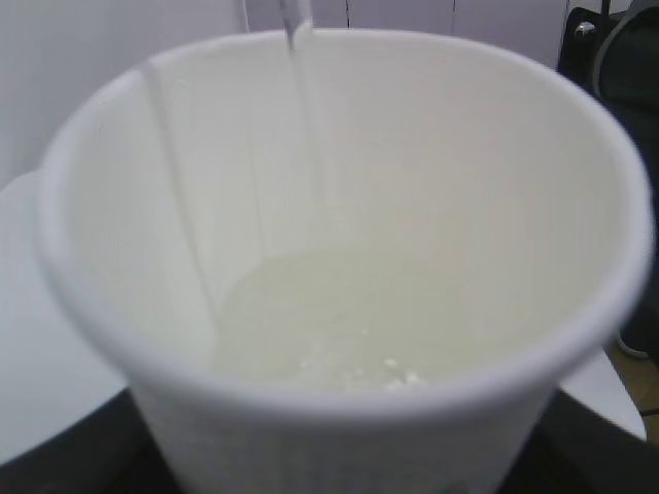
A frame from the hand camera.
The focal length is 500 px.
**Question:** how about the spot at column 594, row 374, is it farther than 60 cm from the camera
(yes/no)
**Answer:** no

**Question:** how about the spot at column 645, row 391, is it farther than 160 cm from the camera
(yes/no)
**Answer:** no

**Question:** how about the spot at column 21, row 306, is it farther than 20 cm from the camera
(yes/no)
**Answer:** yes

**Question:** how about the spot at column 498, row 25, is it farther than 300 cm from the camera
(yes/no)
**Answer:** no

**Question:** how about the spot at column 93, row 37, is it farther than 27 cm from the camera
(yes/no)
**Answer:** yes

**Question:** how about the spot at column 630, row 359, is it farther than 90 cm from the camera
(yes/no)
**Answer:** yes

